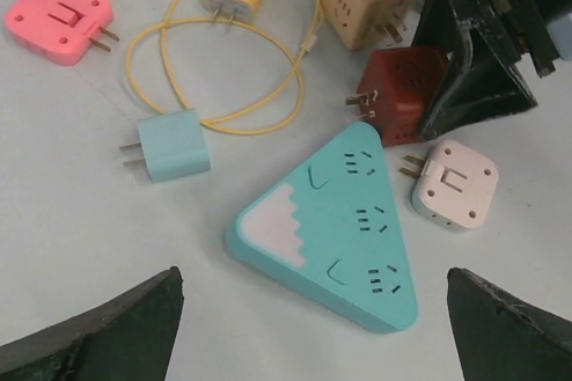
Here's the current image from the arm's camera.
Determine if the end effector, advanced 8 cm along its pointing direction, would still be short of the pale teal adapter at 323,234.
Yes

